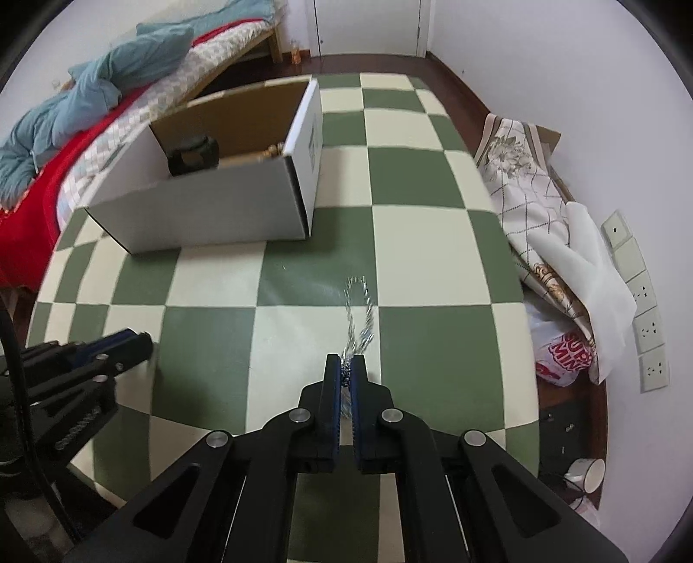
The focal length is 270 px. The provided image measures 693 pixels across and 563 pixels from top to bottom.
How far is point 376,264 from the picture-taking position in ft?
0.563

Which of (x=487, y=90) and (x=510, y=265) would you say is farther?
(x=487, y=90)

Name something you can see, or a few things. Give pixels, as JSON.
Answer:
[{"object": "silver chain", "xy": [361, 312]}]

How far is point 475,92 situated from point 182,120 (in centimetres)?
151.5

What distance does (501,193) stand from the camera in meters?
0.504

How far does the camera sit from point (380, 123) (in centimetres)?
24.4

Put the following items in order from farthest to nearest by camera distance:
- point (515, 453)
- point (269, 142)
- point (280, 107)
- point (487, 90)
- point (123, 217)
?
point (487, 90)
point (269, 142)
point (280, 107)
point (123, 217)
point (515, 453)

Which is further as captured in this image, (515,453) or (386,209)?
(386,209)

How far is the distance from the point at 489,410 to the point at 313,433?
11.4cm

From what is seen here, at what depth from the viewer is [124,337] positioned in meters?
0.134

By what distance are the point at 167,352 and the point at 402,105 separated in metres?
0.355

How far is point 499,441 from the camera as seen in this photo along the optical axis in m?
0.121

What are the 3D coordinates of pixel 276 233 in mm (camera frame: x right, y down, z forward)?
(-47, -42, 175)

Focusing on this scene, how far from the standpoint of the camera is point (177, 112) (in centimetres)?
17.2

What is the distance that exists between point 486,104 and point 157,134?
4.628ft

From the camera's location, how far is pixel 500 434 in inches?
4.83

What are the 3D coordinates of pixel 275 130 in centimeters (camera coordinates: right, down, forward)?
(-6.5, -15.3, 21.0)

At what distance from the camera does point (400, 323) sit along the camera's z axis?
0.155 metres
